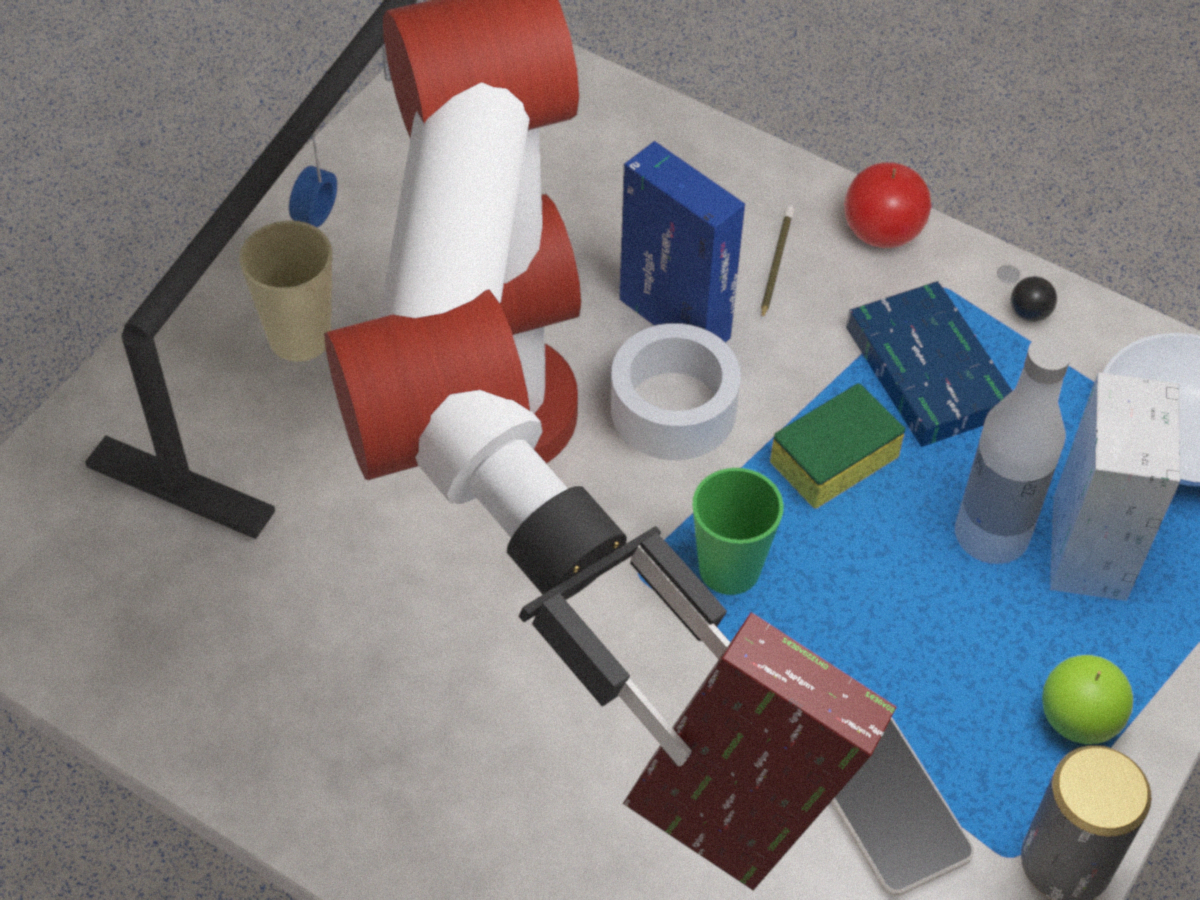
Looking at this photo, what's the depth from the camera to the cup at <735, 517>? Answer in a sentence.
In camera coordinates, the cup at <735, 517> has a depth of 5.0 ft.
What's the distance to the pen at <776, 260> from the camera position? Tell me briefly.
The depth of the pen at <776, 260> is 5.7 ft.
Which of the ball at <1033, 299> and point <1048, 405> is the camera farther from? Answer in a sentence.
Of the ball at <1033, 299> and point <1048, 405>, the one farther from the camera is the ball at <1033, 299>.
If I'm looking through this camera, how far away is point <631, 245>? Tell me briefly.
The distance between the lens and point <631, 245> is 5.4 ft.
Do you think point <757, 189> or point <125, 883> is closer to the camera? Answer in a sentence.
Of point <757, 189> and point <125, 883>, the lower depth value goes to point <757, 189>.
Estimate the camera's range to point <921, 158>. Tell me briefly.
Point <921, 158> appears at a camera distance of 9.0 ft.
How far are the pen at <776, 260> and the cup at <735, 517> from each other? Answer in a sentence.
From the pen at <776, 260> to the cup at <735, 517> it is 1.0 ft.
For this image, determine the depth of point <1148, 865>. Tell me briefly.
Point <1148, 865> lies at roughly 7.0 ft from the camera.
